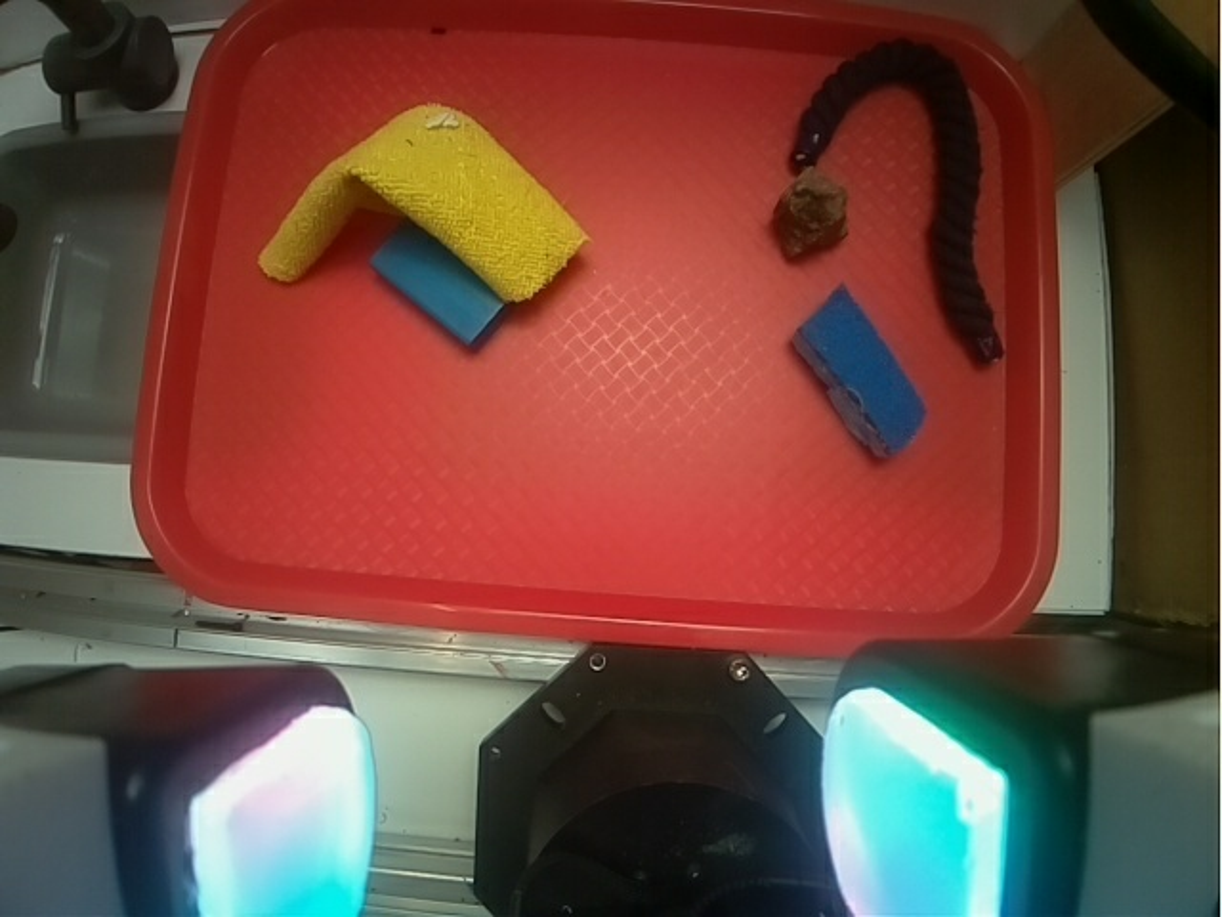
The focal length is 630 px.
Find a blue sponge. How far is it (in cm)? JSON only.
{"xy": [862, 367], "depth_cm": 26.6}
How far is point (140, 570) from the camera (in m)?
0.292
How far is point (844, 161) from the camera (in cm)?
29.3
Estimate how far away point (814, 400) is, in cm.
28.7
